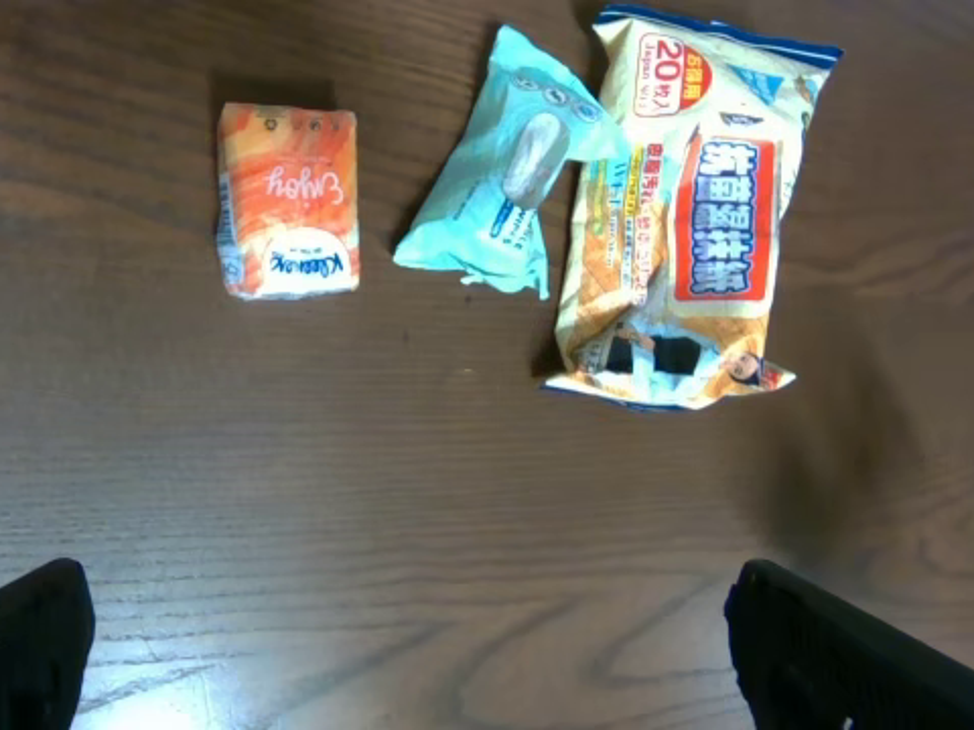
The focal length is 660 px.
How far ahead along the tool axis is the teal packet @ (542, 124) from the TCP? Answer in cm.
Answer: Around 23.9 centimetres forward.
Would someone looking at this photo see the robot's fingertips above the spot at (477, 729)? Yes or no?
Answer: Yes.
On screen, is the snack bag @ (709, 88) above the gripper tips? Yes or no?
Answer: Yes.
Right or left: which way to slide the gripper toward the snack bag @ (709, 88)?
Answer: Should be right.
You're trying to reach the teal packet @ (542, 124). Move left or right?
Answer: Right, I think.
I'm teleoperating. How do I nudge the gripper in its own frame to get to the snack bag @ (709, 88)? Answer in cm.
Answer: Move 14.4 centimetres right, 5.4 centimetres up and 26.5 centimetres forward.
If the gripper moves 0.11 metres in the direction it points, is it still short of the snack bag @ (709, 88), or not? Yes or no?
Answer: yes
